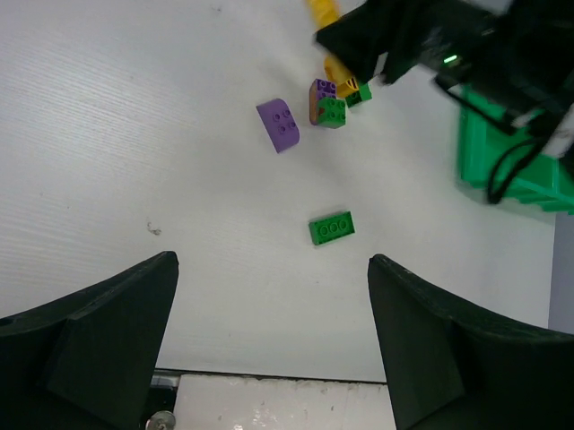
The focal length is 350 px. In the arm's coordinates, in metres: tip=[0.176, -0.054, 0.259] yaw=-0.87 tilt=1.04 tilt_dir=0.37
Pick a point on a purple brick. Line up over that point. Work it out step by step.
Purple brick: pixel (275, 116)
Where the gripper would land: (163, 250)
Gap right in the image ≈ 0.120 m
Gap up in the image ≈ 0.161 m
Image right, in the arm's axes = (cos(yaw), sin(yaw)) = (cos(-0.87), sin(-0.87)) = (0.645, -0.764)
Image up, in the arm's axes = (-sin(yaw), cos(yaw)) = (0.764, 0.645)
Move = gap right × image right + gap up × image up = 0.120 × (0.645, -0.764) + 0.161 × (0.764, 0.645) = (0.200, 0.012) m
Goal = tip + move = (0.176, -0.054) + (0.200, 0.012) = (0.376, -0.042) m
Distance to move = √(0.200² + 0.012²) = 0.200 m
Already lined up (within 0.02 m)? 0.200 ≥ 0.02, so no
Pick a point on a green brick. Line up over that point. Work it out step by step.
Green brick: pixel (337, 226)
Where the gripper would land: (163, 250)
Gap right in the image ≈ 0.219 m
Gap up in the image ≈ 0.033 m
Image right, in the arm's axes = (cos(yaw), sin(yaw)) = (cos(-0.87), sin(-0.87)) = (0.645, -0.764)
Image up, in the arm's axes = (-sin(yaw), cos(yaw)) = (0.764, 0.645)
Move = gap right × image right + gap up × image up = 0.219 × (0.645, -0.764) + 0.033 × (0.764, 0.645) = (0.166, -0.146) m
Goal = tip + move = (0.176, -0.054) + (0.166, -0.146) = (0.342, -0.200) m
Distance to move = √(0.166² + (-0.146)²) = 0.221 m
Already lined up (within 0.02 m)? 0.221 ≥ 0.02, so no
